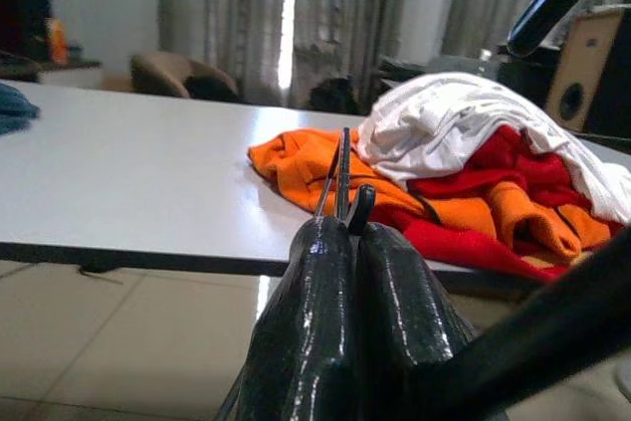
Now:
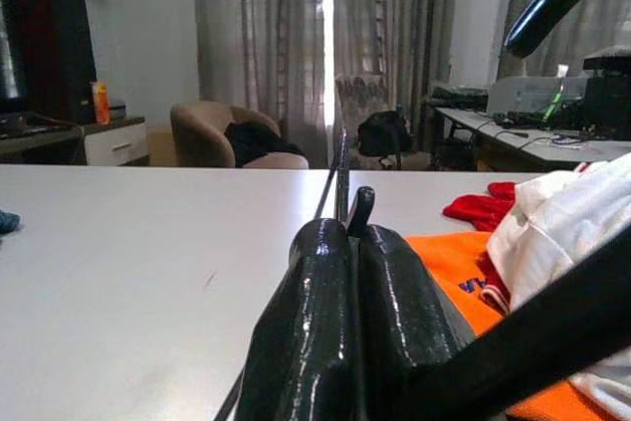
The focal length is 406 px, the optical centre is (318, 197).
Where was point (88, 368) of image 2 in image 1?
[125, 168]
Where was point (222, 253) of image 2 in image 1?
[197, 137]
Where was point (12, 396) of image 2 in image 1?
[88, 172]
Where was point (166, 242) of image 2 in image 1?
[156, 129]
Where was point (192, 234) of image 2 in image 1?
[174, 127]
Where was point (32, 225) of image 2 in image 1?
[51, 113]
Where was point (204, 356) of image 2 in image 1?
[192, 170]
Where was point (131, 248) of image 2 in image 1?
[132, 129]
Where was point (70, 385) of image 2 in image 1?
[118, 171]
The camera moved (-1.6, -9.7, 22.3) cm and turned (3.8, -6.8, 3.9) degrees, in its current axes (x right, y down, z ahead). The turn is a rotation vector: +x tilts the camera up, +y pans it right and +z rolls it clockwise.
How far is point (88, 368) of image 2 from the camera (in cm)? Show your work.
Same point in image 1: (125, 168)
Lens distortion: small
With the camera's turn undone = (125, 168) rotated by (-3.8, 6.8, -3.9) degrees = (181, 207)
Disparity in y = 207 - 368 = -161 px
Pixels from centre = 207 - 197 = 10 px
Depth = (focal length * move down - pixels from centre * move ahead) / disparity = (406 * (-9.7) - 10 * 22.3) / (-161) = (-3938.2 - 223) / (-161) = -4161.2 / (-161) = 25.8 cm
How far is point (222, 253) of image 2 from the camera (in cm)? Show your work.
Same point in image 1: (197, 137)
Lens distortion: small
With the camera's turn undone = (197, 137) rotated by (-3.8, 6.8, -3.9) degrees = (246, 172)
Disparity in y = 172 - 253 = -81 px
Pixels from centre = 172 - 197 = -25 px
Depth = (focal length * move down - pixels from centre * move ahead) / disparity = (406 * (-9.7) - (-25) * 22.3) / (-81) = (-3938.2 - (-557.5)) / (-81) = -3380.7 / (-81) = 41.7 cm
